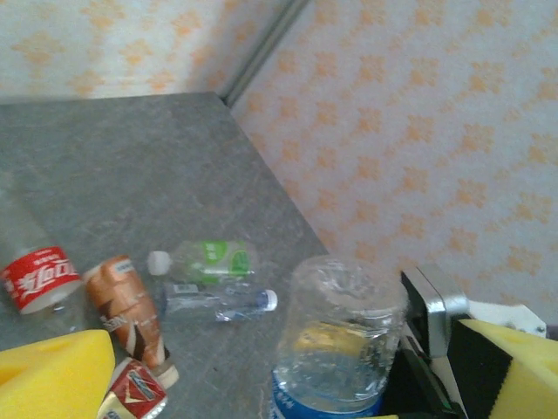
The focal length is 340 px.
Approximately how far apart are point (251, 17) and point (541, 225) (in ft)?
2.046

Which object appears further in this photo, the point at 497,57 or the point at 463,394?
the point at 497,57

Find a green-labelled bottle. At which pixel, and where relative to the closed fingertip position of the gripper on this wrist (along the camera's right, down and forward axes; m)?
(208, 259), offset (-0.094, 0.035, 0.389)

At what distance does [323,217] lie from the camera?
79.0 centimetres

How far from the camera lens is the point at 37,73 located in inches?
18.66

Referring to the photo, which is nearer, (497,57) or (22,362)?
(22,362)

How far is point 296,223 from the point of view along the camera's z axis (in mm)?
722

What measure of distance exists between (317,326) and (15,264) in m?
0.333

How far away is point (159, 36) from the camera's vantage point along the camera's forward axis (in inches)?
21.75

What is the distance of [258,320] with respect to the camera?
0.549m

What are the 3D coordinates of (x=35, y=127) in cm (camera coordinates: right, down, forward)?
(-34.6, -12.0, 49.0)

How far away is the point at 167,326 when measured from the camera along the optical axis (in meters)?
0.460

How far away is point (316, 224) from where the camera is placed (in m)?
0.808

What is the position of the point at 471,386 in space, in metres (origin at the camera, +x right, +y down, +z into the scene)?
(0.048, 0.043, 0.083)

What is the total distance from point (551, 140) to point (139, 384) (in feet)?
2.096

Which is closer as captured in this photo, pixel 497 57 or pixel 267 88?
pixel 497 57

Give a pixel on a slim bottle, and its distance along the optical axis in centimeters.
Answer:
(218, 301), 46.1 centimeters

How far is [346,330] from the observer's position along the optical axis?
0.172m

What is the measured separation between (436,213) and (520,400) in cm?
62.6
